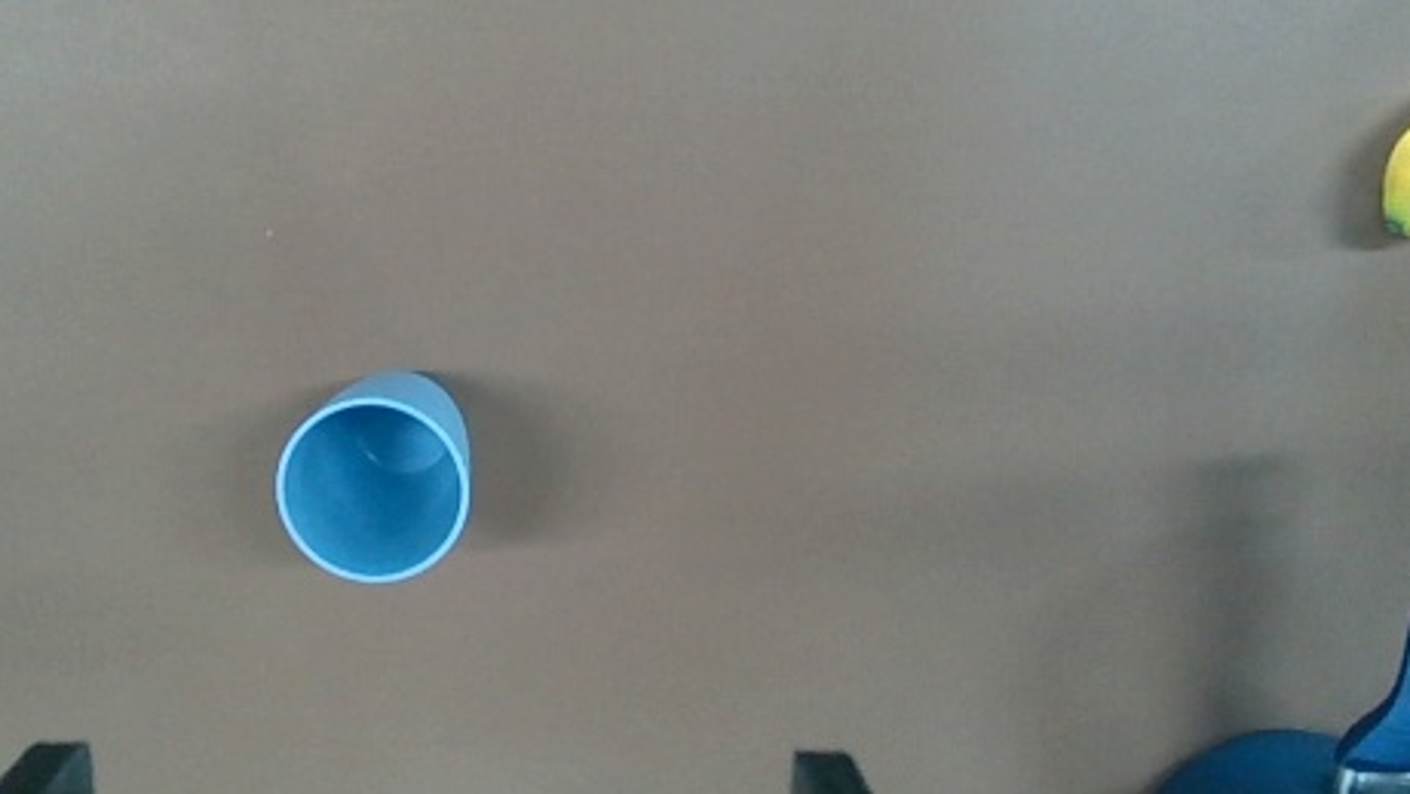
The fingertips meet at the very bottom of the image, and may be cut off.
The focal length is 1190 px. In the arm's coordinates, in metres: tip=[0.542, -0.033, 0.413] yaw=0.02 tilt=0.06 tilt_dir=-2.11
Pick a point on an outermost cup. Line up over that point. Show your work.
Outermost cup: pixel (378, 464)
Where the gripper would land: (528, 327)
Error right in the image: about -0.074 m
Error up in the image: about -0.068 m
Image right, in the arm's axes = (cos(yaw), sin(yaw)) = (cos(0.02), sin(0.02)) = (1.000, 0.020)
Image up, in the arm's axes = (-sin(yaw), cos(yaw)) = (-0.020, 1.000)
Move = error right * image right + error up * image up = -0.074 * (1.000, 0.020) + (-0.068) * (-0.020, 1.000) = (-0.073, -0.069) m
Goal = tip + move = (0.542, -0.033) + (-0.073, -0.069) = (0.469, -0.102) m
Length of the move = sqrt((-0.073)^2 + (-0.069)^2) = 0.100 m
Lined up before the move (within 0.02 m)? 0.100 >= 0.02, so no
